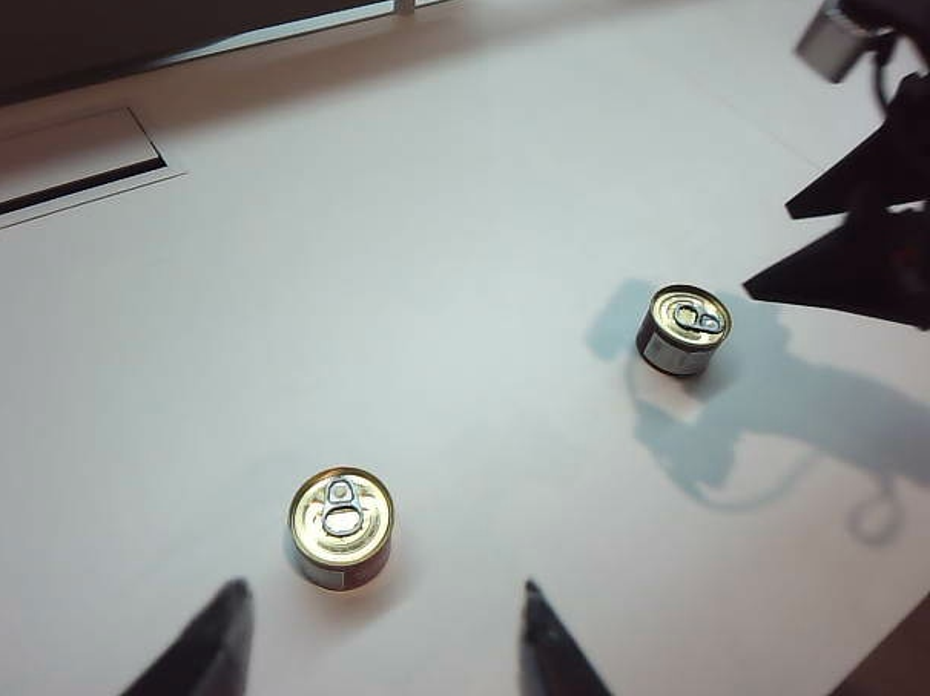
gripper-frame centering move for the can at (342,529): Left by 4.8 cm; down by 18.2 cm
